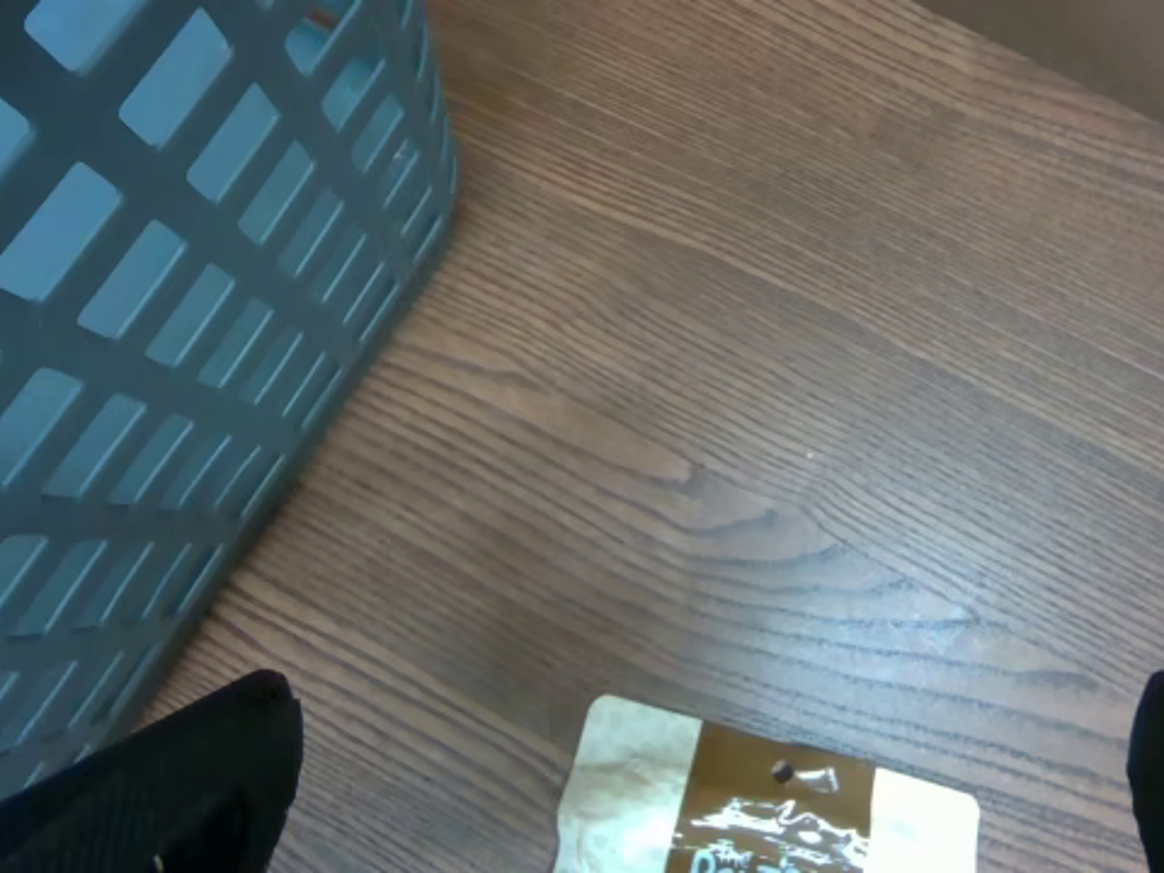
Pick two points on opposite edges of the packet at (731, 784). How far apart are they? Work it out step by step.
True span ≈ 14.1 cm
Edge pixels: (568, 784), (934, 784)
Apparent span = 934 - 568 = 366 px
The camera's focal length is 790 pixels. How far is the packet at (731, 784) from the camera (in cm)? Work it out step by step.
Depth = focal length × true span / apparent span = 790 × 14.1 / 366 = 30.4 cm
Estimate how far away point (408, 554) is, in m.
0.315
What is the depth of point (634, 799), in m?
0.292
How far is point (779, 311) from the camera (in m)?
0.346
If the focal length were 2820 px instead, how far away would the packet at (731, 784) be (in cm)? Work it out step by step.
Depth = focal length × true span / apparent span = 2820 × 14.1 / 366 = 108.6 cm
